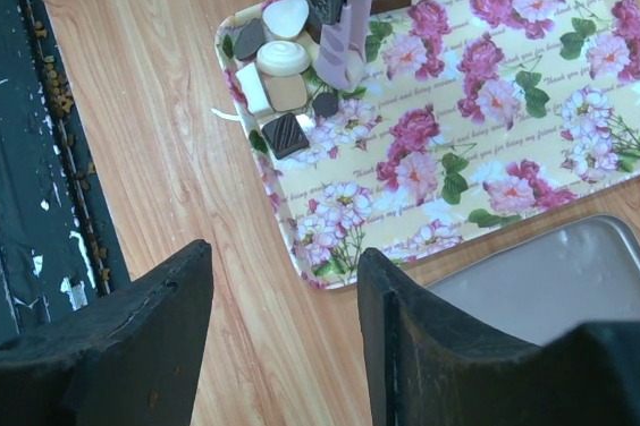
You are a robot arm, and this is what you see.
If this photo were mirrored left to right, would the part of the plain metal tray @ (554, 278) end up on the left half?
yes
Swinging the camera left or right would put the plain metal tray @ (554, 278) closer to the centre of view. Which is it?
right
